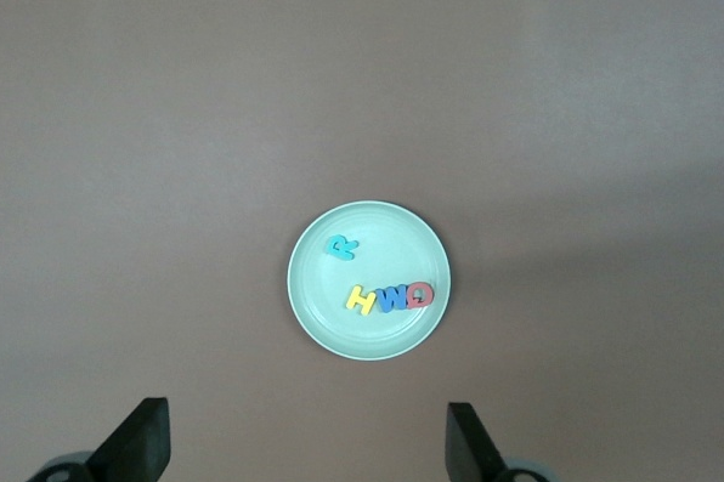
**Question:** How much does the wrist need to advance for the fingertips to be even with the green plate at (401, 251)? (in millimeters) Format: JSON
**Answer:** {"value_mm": 433}

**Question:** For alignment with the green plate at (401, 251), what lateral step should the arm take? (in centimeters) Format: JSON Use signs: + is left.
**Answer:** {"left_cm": -8.8}

